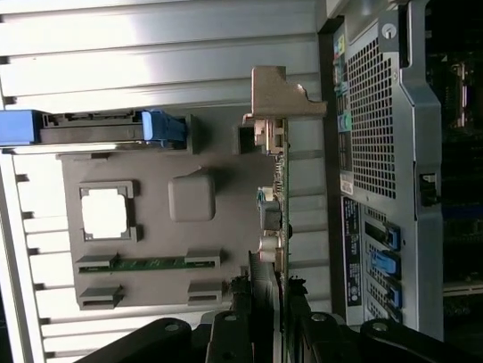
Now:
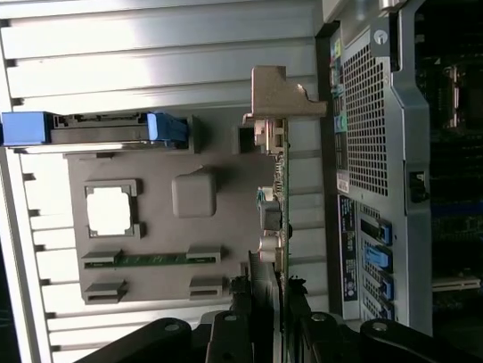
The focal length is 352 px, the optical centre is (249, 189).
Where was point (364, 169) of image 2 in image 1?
[370, 170]
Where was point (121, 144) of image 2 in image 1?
[115, 145]
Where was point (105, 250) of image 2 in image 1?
[101, 253]
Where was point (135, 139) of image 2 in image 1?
[130, 139]
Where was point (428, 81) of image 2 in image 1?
[434, 79]
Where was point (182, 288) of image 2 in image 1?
[180, 293]
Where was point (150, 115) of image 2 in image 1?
[144, 113]
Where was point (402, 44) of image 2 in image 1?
[411, 38]
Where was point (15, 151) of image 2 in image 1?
[3, 151]
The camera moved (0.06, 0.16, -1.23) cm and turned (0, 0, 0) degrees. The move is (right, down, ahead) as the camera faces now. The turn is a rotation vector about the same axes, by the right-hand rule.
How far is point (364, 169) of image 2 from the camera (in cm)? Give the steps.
In image 1: (370, 170)
Lens distortion: small
Corrected for the turn = (370, 170) rotated by (0, 0, 0) degrees = (370, 170)
Shift in x = 370 - 364 = 6 px, too small to triangulate
Estimated depth ≈ 28.5 cm
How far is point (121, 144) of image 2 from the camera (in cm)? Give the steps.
In image 1: (115, 145)
Lens distortion: small
Corrected for the turn = (115, 145) rotated by (0, 0, 0) degrees = (115, 145)
Shift in x = 115 - 121 = -6 px, too small to triangulate
Estimated depth ≈ 22.9 cm
